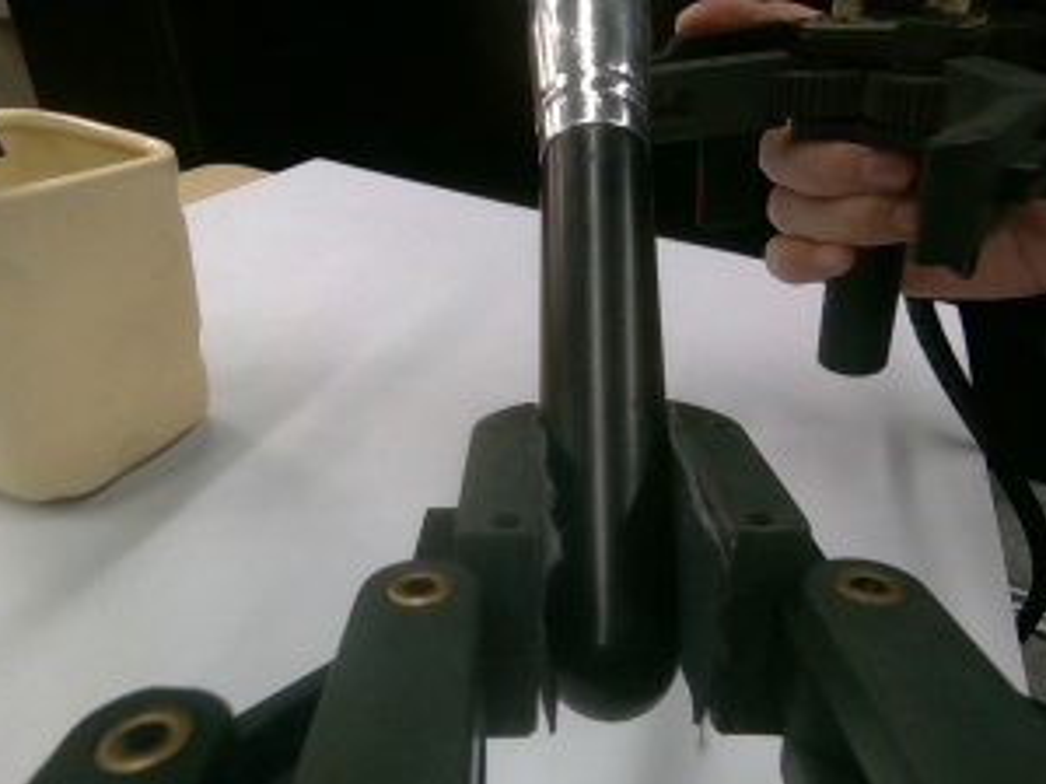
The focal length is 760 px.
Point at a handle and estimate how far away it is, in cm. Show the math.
Pixel: (858, 306)
Edge pixels: (823, 302), (892, 313)
Apparent span = sqrt((892 - 823)^2 + (313 - 302)^2) = 70 px
True span ≈ 2.3 cm
Distance = focal length * true span / apparent span = 760 * 2.3 / 70 = 25.0 cm
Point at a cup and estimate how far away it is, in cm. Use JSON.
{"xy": [15, 285], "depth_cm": 20.9}
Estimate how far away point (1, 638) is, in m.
0.213
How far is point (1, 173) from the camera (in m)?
0.269
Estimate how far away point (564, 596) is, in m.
0.087
